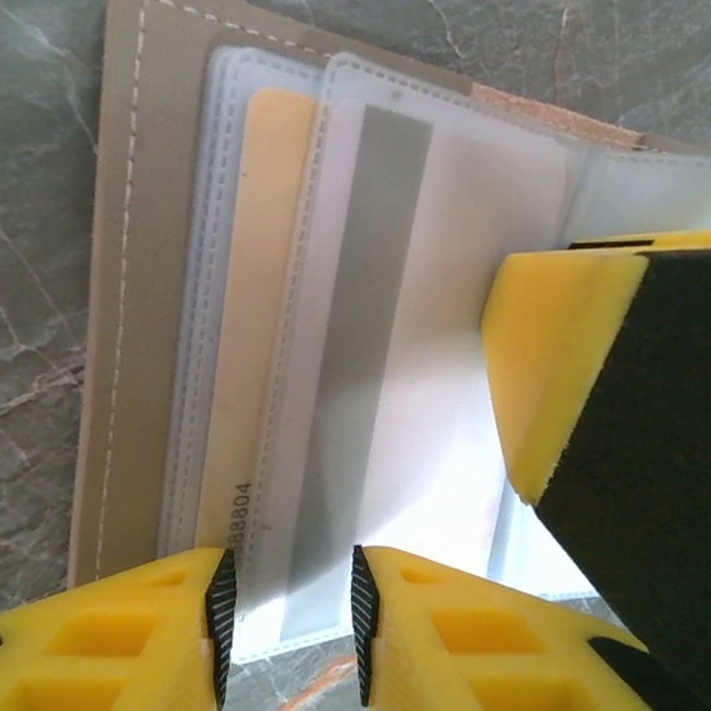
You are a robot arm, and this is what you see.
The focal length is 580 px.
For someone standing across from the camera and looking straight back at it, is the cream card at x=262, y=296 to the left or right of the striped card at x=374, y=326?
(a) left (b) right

(b) right

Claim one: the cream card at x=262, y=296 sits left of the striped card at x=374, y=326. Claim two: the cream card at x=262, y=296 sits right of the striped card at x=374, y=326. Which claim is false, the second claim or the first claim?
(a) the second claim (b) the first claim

(a) the second claim

